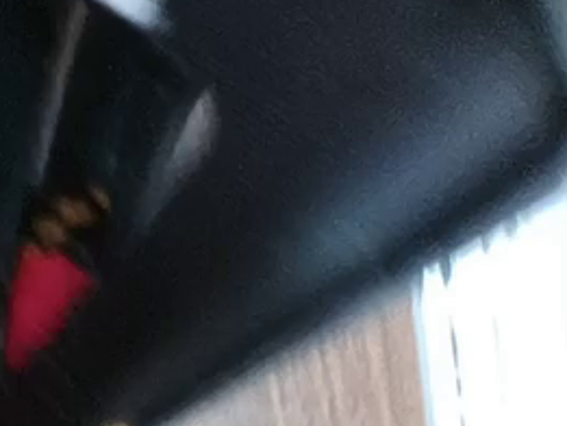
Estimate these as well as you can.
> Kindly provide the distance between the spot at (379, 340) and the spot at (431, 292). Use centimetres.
Approximately 2.9 cm.
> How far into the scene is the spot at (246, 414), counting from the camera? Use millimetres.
Depth: 135 mm.
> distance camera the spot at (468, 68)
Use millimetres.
That's 40 mm.
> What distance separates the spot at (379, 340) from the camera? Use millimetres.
174 mm or so.
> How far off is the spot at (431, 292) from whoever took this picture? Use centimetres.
The camera is 19.6 cm from the spot at (431, 292).
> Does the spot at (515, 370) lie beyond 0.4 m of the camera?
nope
